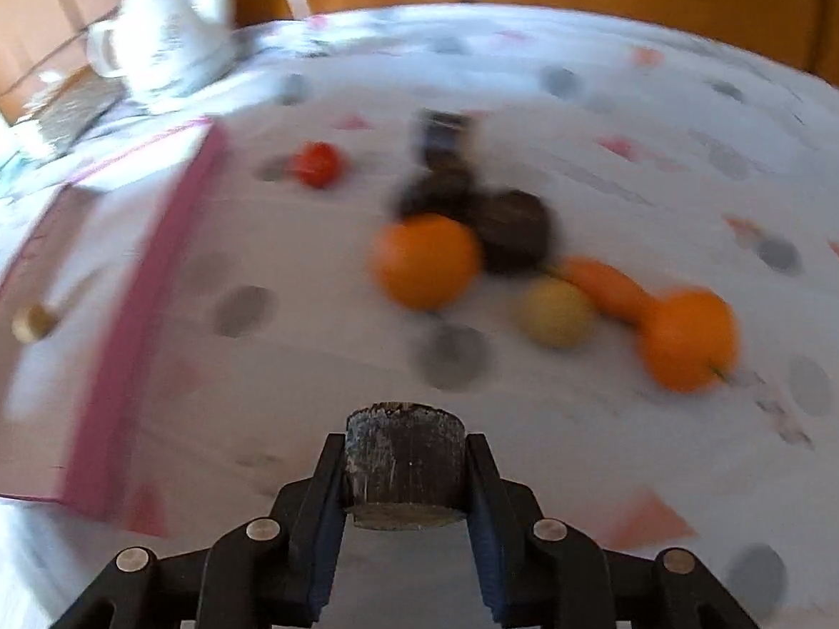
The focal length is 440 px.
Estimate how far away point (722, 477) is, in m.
0.120
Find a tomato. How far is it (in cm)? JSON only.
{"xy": [316, 164], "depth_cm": 23.5}
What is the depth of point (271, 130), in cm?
30.7
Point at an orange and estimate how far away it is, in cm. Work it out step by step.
Pixel: (428, 258)
Endpoints: (372, 262), (480, 262)
Size in the image = 480 - 372 = 108 px
Physical size ≈ 4.3 cm
Depth = focal length * physical size / size in the image = 440 * 4.3 / 108 = 17.5 cm
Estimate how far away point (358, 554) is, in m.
0.128
